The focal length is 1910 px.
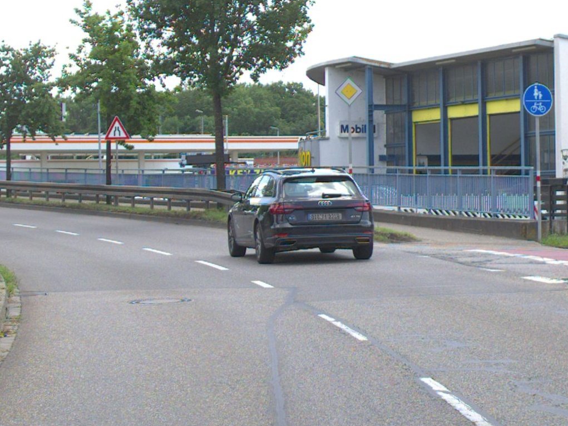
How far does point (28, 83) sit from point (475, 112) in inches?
668

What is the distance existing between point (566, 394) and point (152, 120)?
49.5m

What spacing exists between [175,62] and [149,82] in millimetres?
8573

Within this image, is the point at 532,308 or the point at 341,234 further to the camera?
the point at 341,234

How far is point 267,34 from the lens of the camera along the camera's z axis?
48852 mm

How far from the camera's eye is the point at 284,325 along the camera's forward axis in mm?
19445

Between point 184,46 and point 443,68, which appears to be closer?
point 184,46

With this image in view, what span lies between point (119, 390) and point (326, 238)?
14.4 meters

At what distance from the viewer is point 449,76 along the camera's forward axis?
236 ft

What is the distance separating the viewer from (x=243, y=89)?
49.1 m

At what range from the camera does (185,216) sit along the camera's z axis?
54.2 m

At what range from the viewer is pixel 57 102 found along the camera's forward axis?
72.4 m

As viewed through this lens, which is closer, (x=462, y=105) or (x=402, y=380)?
(x=402, y=380)

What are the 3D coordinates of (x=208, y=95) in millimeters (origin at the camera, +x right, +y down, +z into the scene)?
(-2013, -3151, 51267)

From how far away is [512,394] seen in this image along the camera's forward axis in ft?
42.5

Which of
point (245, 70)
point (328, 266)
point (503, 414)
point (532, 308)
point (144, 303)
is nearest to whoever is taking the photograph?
point (503, 414)

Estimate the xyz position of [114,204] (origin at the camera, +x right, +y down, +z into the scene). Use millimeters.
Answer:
(-5485, -271, 61760)

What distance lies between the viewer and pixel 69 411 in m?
12.6

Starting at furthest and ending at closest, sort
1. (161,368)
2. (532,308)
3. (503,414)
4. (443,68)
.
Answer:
(443,68)
(532,308)
(161,368)
(503,414)

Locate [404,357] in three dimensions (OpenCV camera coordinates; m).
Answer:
(0.98, 1.17, 15.47)

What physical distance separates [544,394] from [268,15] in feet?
121

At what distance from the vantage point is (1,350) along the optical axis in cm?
1563

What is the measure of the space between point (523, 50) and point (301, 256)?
38.6 meters
